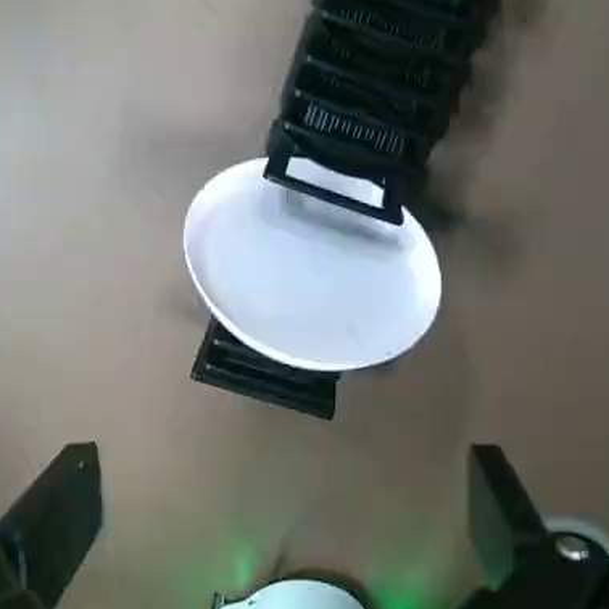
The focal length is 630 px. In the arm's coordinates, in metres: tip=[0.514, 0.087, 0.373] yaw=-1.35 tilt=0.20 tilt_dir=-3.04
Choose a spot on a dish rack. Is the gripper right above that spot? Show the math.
Dish rack: pixel (393, 18)
Spot straight below the gripper: (322, 167)
Error right in the picture ≈ 0.051 m
Error up in the picture ≈ 0.107 m
Picture right, in the arm's axes = (cos(yaw), sin(yaw)) = (cos(-1.35), sin(-1.35)) = (0.219, -0.976)
Picture up, in the arm's axes = (-sin(yaw), cos(yaw)) = (0.976, 0.219)
Move = error right · picture right + error up · picture up = 0.051 · (0.219, -0.976) + 0.107 · (0.976, 0.219) = (0.116, -0.026) m
Target = tip + move = (0.514, 0.087) + (0.116, -0.026) = (0.630, 0.061) m
Distance to move = √(0.116² + (-0.026)²) = 0.119 m
Lined up (within 0.02 m)? 0.119 ≥ 0.02, so no
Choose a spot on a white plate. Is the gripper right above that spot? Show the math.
White plate: pixel (311, 269)
Spot straight below the gripper: (322, 167)
Error right in the picture ≈ -0.008 m
Error up in the picture ≈ -0.066 m
Picture right, in the arm's axes = (cos(yaw), sin(yaw)) = (cos(-1.35), sin(-1.35)) = (0.219, -0.976)
Picture up, in the arm's axes = (-sin(yaw), cos(yaw)) = (0.976, 0.219)
Move = error right · picture right + error up · picture up = -0.008 · (0.219, -0.976) + (-0.066) · (0.976, 0.219) = (-0.066, -0.007) m
Target = tip + move = (0.514, 0.087) + (-0.066, -0.007) = (0.448, 0.080) m
Distance to move = √((-0.066)² + (-0.007)²) = 0.066 m
Lined up (within 0.02 m)? 0.066 ≥ 0.02, so no
